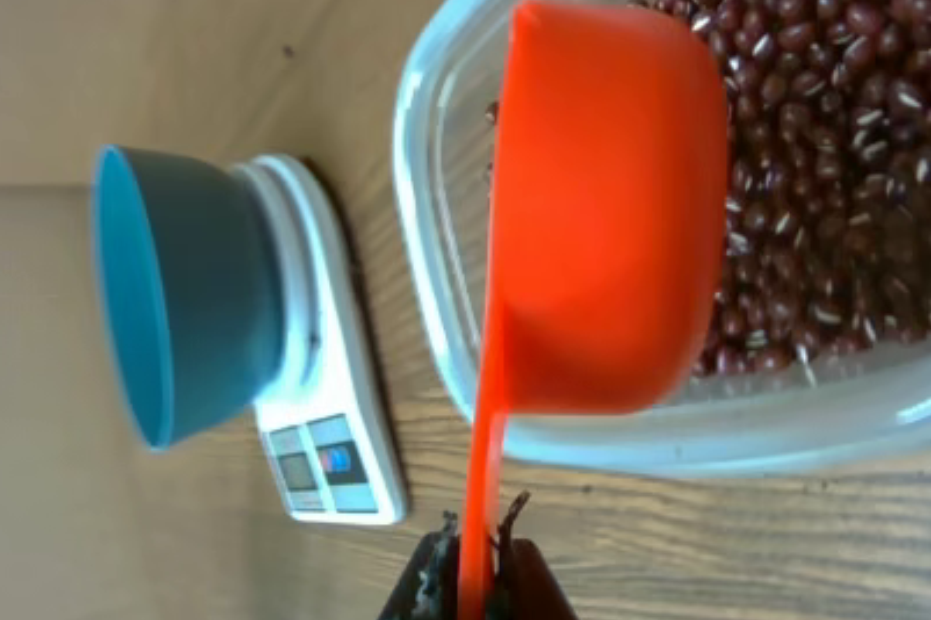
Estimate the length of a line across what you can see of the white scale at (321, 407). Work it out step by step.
Real size ≈ 21.3 cm
Edges: (260, 156), (345, 522)
Size in pixels = √((345 - 260)² + (522 - 156)²) = 376 px
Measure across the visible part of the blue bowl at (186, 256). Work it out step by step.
Real size ≈ 13.8 cm
Edges: (164, 155), (218, 421)
Size in pixels = √((218 - 164)² + (421 - 155)²) = 271 px
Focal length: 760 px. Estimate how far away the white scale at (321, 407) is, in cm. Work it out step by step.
Distance = focal length · real size / size in pixels = 760 · 21.3 / 376 = 43.1 cm
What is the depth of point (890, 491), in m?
0.186
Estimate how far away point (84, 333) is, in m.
1.091
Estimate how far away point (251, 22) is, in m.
0.499
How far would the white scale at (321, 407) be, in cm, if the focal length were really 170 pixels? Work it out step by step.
Distance = focal length · real size / size in pixels = 170 · 21.3 / 376 = 9.6 cm
